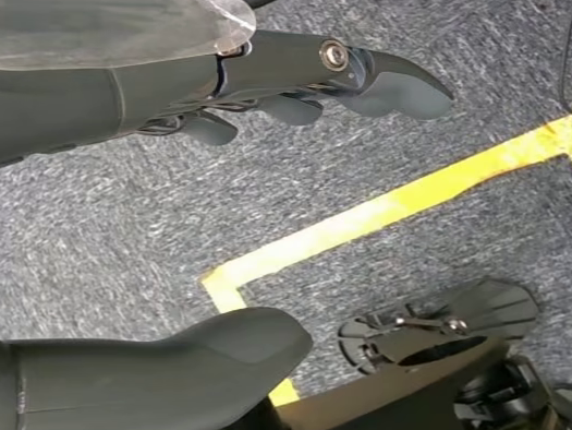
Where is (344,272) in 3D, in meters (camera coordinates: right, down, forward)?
(0.063, 0.061, 0.496)

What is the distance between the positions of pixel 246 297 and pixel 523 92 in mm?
345

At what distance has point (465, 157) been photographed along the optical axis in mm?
425

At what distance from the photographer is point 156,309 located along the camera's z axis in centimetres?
56.1

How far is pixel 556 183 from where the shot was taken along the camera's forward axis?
42.1 centimetres

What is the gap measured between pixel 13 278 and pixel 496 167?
0.579m

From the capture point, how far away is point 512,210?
438mm

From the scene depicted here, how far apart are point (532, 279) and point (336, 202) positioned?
0.686 ft

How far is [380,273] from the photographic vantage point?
1.602 feet

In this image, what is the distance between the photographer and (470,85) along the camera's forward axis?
40.3 cm

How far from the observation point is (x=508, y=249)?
45.0cm

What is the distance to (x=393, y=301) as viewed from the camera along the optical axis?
49.4 cm

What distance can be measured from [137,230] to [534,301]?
0.428m

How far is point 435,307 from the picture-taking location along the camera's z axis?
0.486 meters

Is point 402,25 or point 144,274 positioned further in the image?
point 144,274

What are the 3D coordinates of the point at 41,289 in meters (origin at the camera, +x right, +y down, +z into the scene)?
(-0.306, 0.094, 0.595)

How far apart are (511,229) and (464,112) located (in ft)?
0.408

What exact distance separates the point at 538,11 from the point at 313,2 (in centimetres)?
18.5

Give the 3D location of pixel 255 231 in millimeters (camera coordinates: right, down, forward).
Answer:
(-32, 18, 499)

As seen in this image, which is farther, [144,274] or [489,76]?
[144,274]
